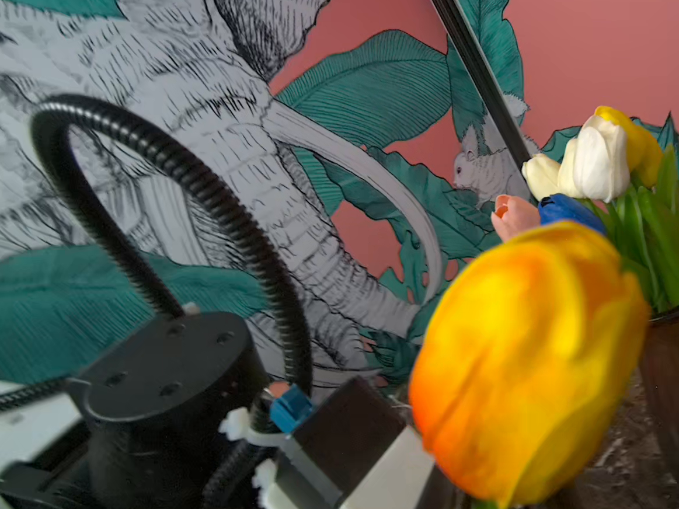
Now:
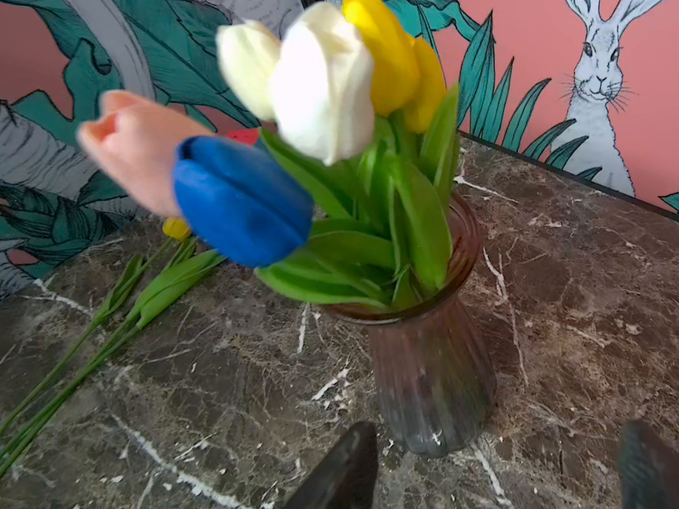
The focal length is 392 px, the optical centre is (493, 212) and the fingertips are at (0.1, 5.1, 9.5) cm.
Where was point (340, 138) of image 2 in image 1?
[615, 180]
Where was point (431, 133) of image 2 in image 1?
[659, 184]
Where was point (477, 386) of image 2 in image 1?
out of view
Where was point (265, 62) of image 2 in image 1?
[549, 172]
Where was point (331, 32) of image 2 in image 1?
[598, 126]
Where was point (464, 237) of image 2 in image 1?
out of view
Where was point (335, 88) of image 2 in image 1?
[610, 151]
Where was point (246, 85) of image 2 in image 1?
[541, 187]
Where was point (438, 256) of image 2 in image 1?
out of view
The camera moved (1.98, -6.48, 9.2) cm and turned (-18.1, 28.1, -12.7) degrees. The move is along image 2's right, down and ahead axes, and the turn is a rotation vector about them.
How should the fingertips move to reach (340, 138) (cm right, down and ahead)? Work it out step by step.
In image 1: (615, 180)
Lens distortion: small
With the camera's turn undone = (615, 180) rotated by (18.1, -28.1, 12.7) degrees = (439, 57)
Shift in x = 439 - 340 = 99 px
Pixels from centre = 439 - 493 = -54 px
Depth = (focal length * move right - pixels from centre * move ahead) / shift = (392 * 1.98 - (-54) * 9.2) / 99 = (776.16 - (-496.8)) / 99 = 1272.96 / 99 = 12.9 cm
Right of the camera = (x - centre x) * depth / focal length = (340 - 493) * 12.9 / 392 = -5.0 cm
Down from the camera = (y - centre y) * depth / focal length = (138 - 212) * 12.9 / 392 = -2.4 cm
Offset = (right, down, depth) - fingertips = (-5.0, -2.4, 12.9) - (0.1, 5.1, 9.5) = (-5.1, -7.5, 3.4) cm
Between the fingers? no
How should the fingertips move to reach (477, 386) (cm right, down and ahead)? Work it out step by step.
In image 1: out of view, so can't triangulate
Depth by eye ≈ 31.3 cm
Right of the camera ≈ -1.3 cm
Down from the camera ≈ 12.9 cm
Offset = (right, down, depth) - fingertips = (-1.3, 12.9, 31.3) - (0.1, 5.1, 9.5) = (-1.4, 7.8, 21.8) cm
Between the fingers? no
